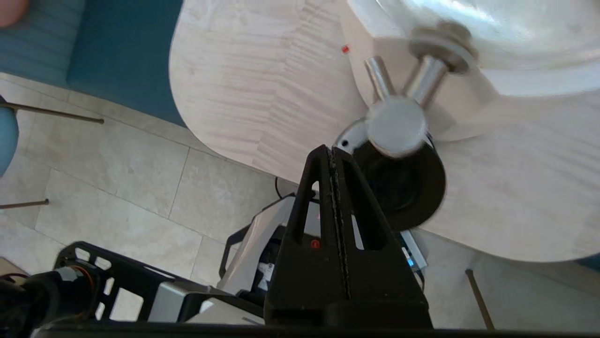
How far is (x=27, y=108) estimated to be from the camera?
1.140m

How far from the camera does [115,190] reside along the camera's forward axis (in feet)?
4.668

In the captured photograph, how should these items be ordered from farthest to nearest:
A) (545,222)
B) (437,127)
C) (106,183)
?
(106,183) → (545,222) → (437,127)

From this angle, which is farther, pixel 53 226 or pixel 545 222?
pixel 53 226

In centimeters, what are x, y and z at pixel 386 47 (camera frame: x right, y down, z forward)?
(4.8, -6.9, 17.0)

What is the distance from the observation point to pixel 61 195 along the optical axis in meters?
1.518

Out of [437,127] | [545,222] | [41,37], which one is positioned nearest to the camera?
[437,127]

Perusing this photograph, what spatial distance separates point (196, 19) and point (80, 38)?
666 mm

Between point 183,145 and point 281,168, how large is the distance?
1.030 meters

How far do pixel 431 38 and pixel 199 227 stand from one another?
1.296m

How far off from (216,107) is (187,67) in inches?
3.13

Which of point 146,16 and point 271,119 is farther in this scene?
point 146,16

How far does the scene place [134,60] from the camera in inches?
32.29

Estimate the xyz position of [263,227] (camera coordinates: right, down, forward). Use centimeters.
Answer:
(-12.3, 18.3, 97.3)

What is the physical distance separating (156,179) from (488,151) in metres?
1.327

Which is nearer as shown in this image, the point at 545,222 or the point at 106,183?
the point at 545,222

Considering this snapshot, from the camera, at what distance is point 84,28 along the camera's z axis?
87.3cm

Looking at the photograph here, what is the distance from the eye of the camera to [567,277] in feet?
3.163

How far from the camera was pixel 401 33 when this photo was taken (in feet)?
0.506

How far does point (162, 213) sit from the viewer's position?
134.9 cm

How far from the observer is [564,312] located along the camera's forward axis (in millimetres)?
960

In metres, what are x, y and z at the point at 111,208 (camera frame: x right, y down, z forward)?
(-0.900, 0.180, 1.427)

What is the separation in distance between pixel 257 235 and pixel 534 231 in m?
0.766
